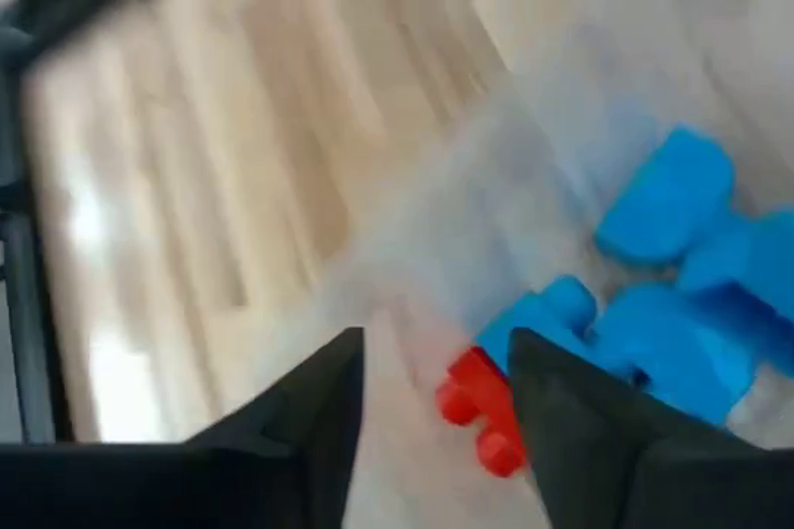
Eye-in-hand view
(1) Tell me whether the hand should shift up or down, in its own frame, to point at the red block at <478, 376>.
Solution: Down.
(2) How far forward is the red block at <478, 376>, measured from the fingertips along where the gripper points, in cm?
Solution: Approximately 9.1 cm.
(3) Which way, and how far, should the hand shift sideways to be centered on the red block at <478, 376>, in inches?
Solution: Right by 1.0 in.
